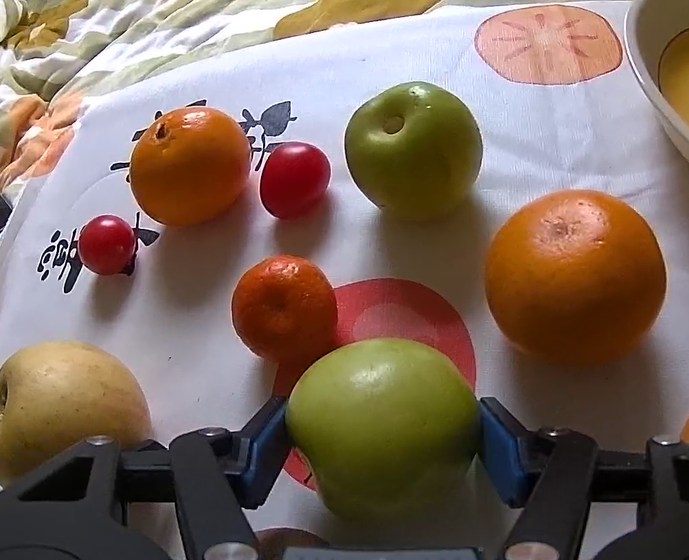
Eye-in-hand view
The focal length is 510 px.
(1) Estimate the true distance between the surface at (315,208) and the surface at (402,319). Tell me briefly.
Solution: Roughly 72 mm in a straight line.
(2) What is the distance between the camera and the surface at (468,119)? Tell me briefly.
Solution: About 182 mm.
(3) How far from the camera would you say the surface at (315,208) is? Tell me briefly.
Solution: The depth is 232 mm.
